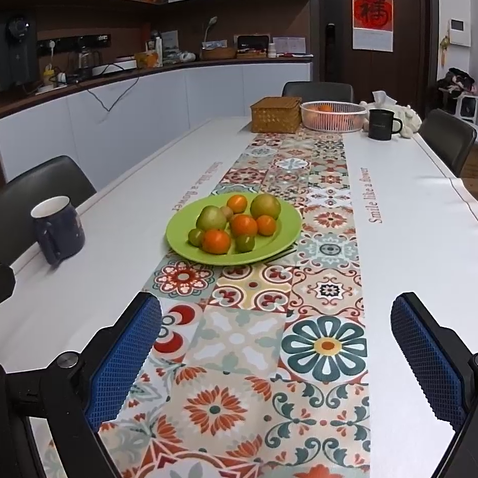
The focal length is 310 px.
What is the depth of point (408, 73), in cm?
222.8
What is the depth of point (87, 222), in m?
0.55
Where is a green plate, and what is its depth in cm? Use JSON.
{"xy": [267, 246], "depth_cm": 45.4}
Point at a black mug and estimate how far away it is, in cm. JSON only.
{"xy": [58, 228], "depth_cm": 40.9}
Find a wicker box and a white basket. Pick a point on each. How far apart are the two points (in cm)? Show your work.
Wicker box: at (272, 113), depth ≈ 104.1 cm
White basket: at (346, 117), depth ≈ 105.0 cm
Difference across the image ≈ 25.8 cm
Depth difference = 105.0 - 104.1 = 0.9 cm
Total distance = √(difference across the image² + depth difference²) = √(25.8² + 0.9²) = 25.8 cm
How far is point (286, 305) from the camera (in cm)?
36.2
